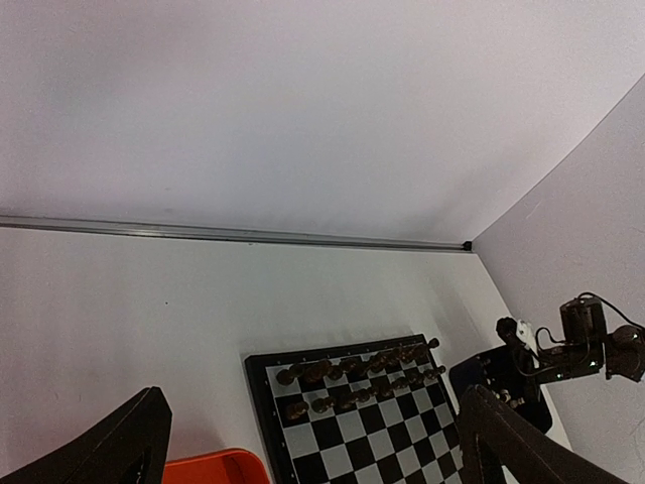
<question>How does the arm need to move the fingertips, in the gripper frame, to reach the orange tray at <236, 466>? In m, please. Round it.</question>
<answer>left: 0.07 meters / down: 0.20 meters / forward: 0.08 meters</answer>
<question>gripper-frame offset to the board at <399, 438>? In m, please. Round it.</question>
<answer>right: 0.10 meters / down: 0.27 meters / forward: 0.15 meters</answer>
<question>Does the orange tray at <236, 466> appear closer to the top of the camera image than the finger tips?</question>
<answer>no</answer>
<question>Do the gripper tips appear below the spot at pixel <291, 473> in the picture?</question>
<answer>no</answer>
